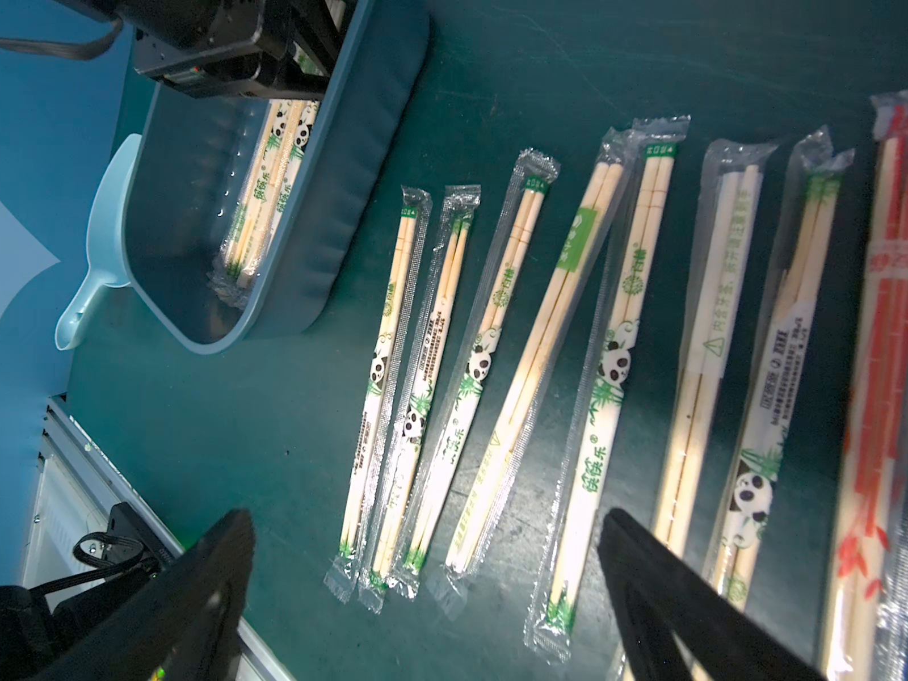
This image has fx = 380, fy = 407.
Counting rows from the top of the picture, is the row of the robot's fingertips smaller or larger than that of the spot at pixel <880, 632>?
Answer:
smaller
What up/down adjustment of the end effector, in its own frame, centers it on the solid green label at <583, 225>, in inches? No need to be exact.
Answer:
2 inches up
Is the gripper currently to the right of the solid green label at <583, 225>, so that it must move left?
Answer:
no
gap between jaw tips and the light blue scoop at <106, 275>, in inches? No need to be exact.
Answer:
roughly 17 inches
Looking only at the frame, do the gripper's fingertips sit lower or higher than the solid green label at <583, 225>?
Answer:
lower
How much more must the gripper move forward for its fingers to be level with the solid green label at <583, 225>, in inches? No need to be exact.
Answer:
roughly 5 inches
